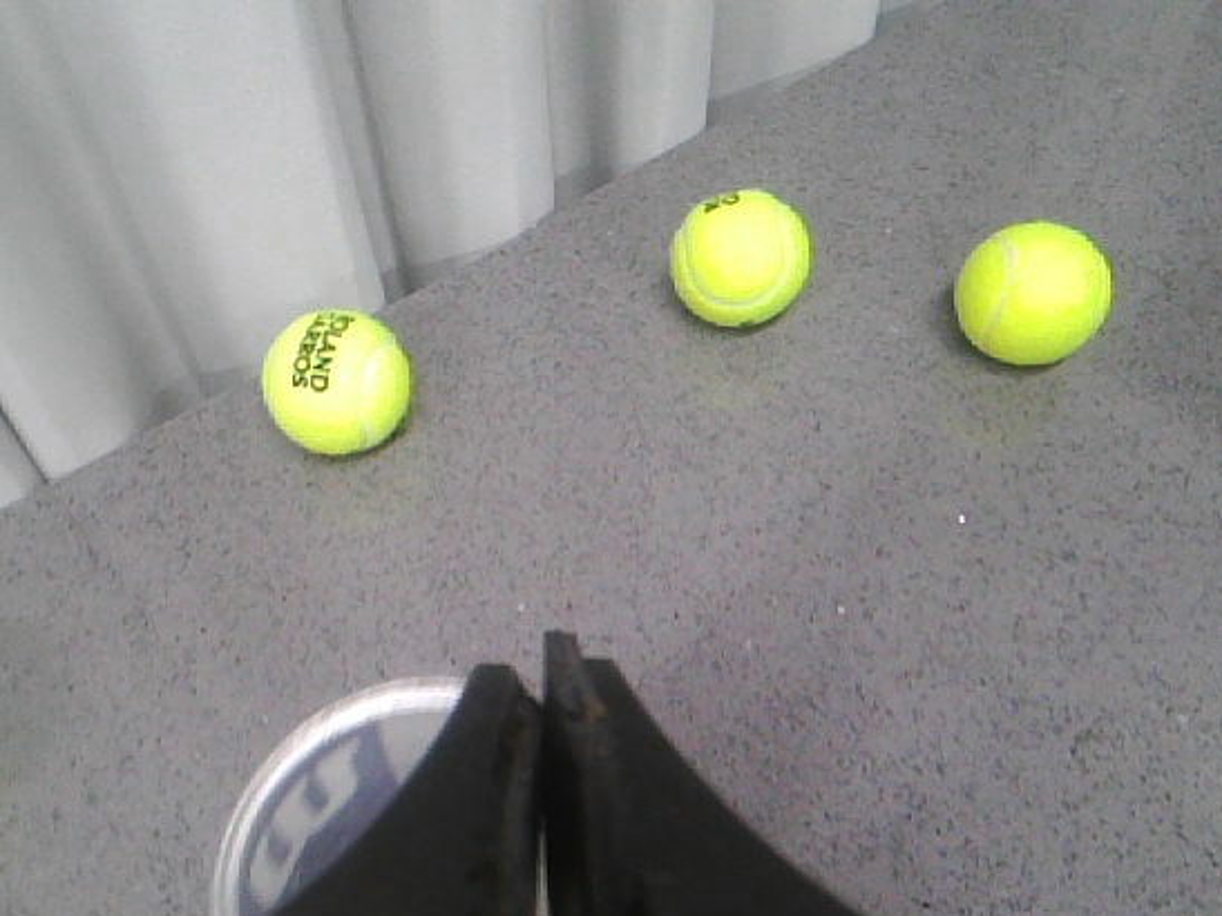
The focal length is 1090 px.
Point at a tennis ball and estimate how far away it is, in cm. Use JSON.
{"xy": [1035, 284], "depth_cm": 49.5}
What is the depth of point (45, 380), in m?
0.486
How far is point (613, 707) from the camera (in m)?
0.108
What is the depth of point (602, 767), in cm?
9.5
